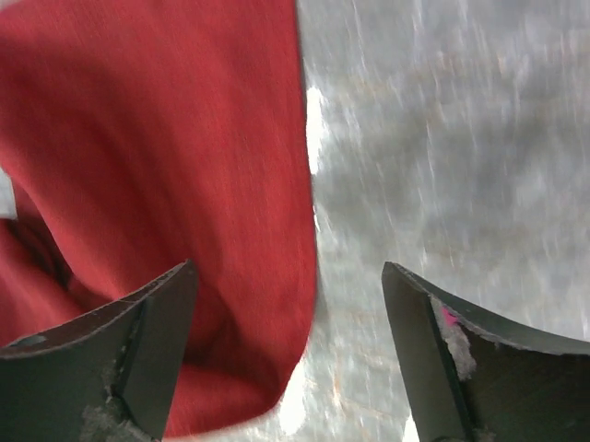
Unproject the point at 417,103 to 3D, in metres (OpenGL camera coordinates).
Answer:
(0.052, 0.050, -0.151)

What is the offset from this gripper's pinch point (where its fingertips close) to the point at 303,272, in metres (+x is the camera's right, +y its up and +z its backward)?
(0.008, -0.007, -0.054)

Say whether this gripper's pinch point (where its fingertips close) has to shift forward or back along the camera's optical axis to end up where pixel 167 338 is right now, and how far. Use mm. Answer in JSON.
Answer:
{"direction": "back", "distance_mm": 33}

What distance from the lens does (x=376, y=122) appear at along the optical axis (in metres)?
0.160

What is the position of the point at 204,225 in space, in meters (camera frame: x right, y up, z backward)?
(-0.054, -0.002, -0.218)

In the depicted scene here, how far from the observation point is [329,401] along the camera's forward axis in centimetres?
23.0

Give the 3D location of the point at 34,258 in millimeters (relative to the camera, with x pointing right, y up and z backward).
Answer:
(-205, -29, -283)

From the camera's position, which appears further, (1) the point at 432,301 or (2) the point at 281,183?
(2) the point at 281,183

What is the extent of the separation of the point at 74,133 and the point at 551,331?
0.875 feet

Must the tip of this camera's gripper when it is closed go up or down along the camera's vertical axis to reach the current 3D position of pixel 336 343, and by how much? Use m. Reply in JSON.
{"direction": "down", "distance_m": 0.051}

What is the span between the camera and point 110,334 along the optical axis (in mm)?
81

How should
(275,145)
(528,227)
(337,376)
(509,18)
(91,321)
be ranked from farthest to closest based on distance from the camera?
(337,376), (275,145), (528,227), (509,18), (91,321)

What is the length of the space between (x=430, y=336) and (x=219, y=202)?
141 millimetres

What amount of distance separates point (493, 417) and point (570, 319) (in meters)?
0.121

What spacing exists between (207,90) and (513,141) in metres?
0.144

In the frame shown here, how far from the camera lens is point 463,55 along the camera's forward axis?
0.139m

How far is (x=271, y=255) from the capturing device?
0.208 meters

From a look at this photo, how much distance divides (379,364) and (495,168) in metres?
0.123

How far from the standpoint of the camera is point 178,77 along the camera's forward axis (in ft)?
0.627

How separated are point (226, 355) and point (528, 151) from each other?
7.66 inches

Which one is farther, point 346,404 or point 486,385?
point 346,404

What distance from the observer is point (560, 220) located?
0.478 ft

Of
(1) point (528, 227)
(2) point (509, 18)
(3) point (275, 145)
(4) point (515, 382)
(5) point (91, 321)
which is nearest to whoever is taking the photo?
(4) point (515, 382)

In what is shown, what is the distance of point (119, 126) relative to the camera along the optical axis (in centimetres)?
21.3

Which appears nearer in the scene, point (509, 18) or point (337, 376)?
point (509, 18)

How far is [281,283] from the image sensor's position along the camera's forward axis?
21.1cm

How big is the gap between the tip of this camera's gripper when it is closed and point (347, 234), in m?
0.049
